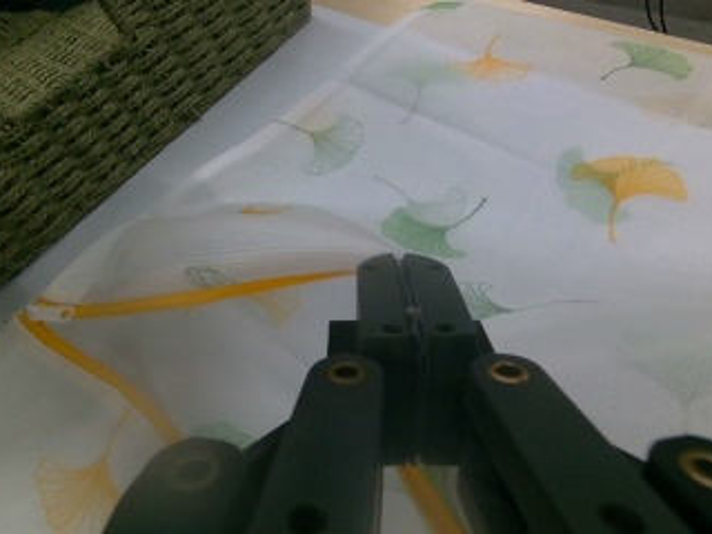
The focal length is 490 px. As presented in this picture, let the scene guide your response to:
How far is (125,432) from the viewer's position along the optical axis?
0.232 m

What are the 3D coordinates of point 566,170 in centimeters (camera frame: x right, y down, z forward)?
(11.8, -5.4, 26.9)

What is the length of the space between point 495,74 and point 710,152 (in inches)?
5.29

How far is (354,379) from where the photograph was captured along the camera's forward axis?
0.073 meters

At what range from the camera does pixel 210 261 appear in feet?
0.892

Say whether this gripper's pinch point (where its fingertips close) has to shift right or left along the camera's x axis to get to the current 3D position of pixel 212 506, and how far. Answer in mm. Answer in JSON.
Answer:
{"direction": "left", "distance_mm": 25}

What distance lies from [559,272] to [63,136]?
11.35 inches

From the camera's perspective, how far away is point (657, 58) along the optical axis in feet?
0.998

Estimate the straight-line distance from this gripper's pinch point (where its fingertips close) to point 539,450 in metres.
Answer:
0.059

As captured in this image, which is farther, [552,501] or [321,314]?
[321,314]

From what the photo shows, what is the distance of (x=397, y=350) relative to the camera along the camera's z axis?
3.28 inches

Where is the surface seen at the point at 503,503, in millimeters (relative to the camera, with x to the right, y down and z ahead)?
(20, 32, 64)

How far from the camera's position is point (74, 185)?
0.300 meters

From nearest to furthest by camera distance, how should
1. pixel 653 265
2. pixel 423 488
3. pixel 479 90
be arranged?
pixel 423 488
pixel 653 265
pixel 479 90

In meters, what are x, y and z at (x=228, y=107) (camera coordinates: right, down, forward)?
(-0.093, -0.116, 0.350)

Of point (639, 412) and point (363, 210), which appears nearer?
point (639, 412)

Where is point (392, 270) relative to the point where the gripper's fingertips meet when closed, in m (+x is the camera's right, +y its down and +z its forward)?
(-0.001, -0.006, 0.003)

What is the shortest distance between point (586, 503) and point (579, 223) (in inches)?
8.86

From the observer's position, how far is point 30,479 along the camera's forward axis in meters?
0.228

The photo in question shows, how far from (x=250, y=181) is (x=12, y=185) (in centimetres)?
13.3

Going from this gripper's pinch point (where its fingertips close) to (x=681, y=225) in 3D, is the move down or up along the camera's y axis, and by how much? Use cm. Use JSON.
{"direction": "up", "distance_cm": 2.7}

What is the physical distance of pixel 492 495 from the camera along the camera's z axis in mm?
67

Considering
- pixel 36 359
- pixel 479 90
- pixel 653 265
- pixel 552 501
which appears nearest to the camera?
pixel 552 501

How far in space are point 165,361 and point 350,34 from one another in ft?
0.905

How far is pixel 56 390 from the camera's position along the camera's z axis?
0.822ft

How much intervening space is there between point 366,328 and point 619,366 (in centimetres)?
16.8

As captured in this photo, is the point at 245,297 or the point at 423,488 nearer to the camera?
the point at 423,488
